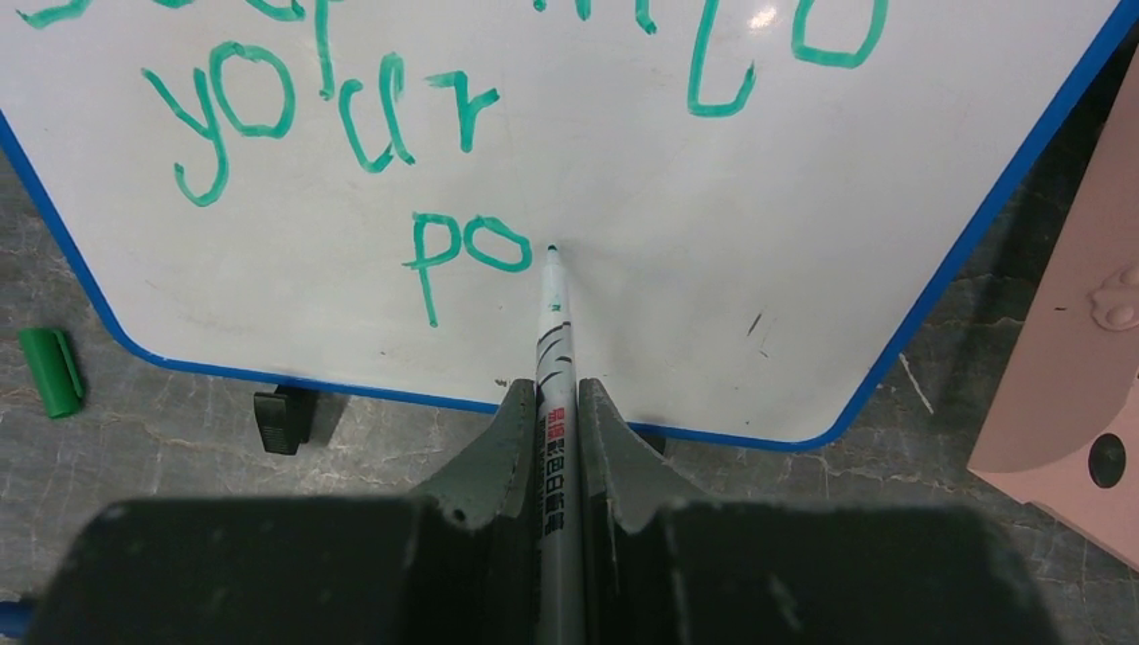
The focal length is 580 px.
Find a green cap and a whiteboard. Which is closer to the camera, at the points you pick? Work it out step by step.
Green cap: pixel (40, 341), depth ≈ 25.3 cm
Whiteboard: pixel (310, 164), depth ≈ 18.0 cm
Depths: 18.0 < 25.3
Closer to the camera: whiteboard
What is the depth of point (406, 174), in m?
0.179
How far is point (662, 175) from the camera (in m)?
0.170
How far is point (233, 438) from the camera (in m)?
0.260
